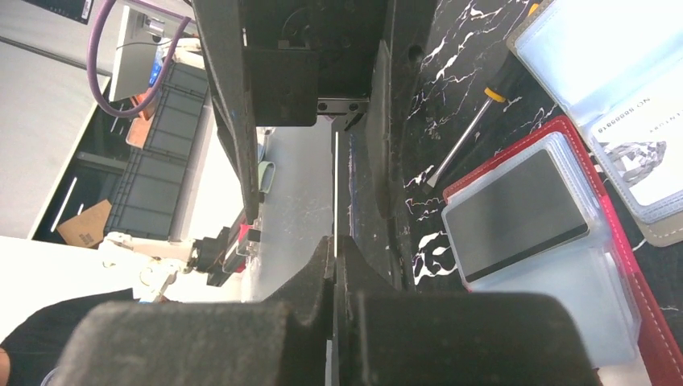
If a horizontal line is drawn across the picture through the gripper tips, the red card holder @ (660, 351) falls below it.
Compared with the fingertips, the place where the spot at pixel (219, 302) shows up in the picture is lower.
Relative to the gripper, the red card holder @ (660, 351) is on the right.
